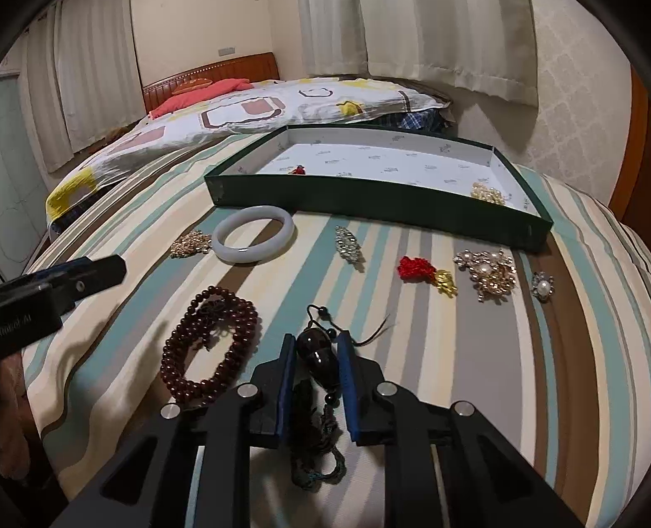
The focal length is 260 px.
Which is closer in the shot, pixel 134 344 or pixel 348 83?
pixel 134 344

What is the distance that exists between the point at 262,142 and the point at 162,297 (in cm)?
25.6

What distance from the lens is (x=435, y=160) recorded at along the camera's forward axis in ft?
1.04

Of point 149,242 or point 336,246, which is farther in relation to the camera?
point 149,242

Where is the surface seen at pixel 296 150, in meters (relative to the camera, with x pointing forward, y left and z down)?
(0.359, 0.043, -0.172)

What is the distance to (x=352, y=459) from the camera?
0.279 ft

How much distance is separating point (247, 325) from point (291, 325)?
0.03 metres

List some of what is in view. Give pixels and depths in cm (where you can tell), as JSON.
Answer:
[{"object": "little pearl pin", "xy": [542, 286]}, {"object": "dark pendant", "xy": [314, 355], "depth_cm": 10.6}, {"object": "small gold brooch", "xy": [191, 243], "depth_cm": 20.1}, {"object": "bed", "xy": [428, 368], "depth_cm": 11.5}, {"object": "sparkly silver leaf pin", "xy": [349, 243], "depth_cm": 17.9}, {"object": "flat green box", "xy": [365, 201], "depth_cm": 20.2}]

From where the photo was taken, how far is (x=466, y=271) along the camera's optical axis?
0.16m

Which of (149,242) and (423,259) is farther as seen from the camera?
(149,242)

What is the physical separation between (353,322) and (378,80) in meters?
1.24

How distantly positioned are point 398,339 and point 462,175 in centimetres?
25.9

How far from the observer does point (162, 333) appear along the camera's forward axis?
0.14 m

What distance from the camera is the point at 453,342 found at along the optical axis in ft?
0.41

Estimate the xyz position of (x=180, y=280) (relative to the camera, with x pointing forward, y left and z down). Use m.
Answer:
(0.172, 0.110, 0.011)

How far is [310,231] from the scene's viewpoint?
20.4 cm

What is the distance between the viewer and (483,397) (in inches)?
3.85

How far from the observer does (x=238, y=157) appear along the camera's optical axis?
0.28 m
